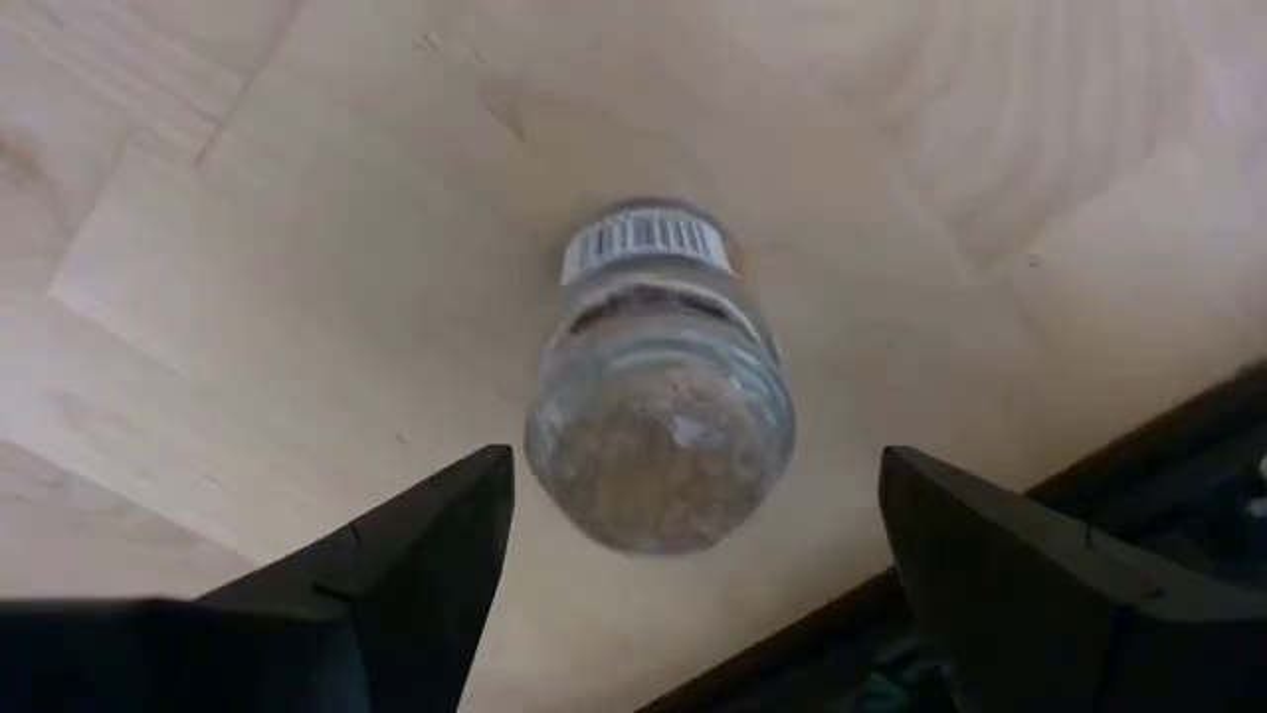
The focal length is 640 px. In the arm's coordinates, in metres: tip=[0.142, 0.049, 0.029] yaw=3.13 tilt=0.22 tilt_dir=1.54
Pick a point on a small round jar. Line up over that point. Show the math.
Small round jar: at (660, 405)
Spot straight below the gripper: (685, 351)
Offset right in the picture ≈ -0.007 m
Offset up in the picture ≈ 0.027 m (measured parallel to the ground, though from here the point appears below the landing spot)
Picture right, in the arm's axes = (cos(yaw), sin(yaw)) = (cos(3.13), sin(3.13)) = (-1.000, 0.012)
Picture up, in the arm's axes = (-sin(yaw), cos(yaw)) = (-0.012, -1.000)
Move = offset right * picture right + offset up * picture up = -0.007 * (-1.000, 0.012) + 0.027 * (-0.012, -1.000) = (0.007, -0.027) m
New position = tip + move = (0.142, 0.049) + (0.007, -0.027) = (0.149, 0.022) m
Length of the move = sqrt(0.007^2 + (-0.027)^2) = 0.028 m
Lined up to begin with (within 0.02 m)? 0.028 >= 0.02, so no
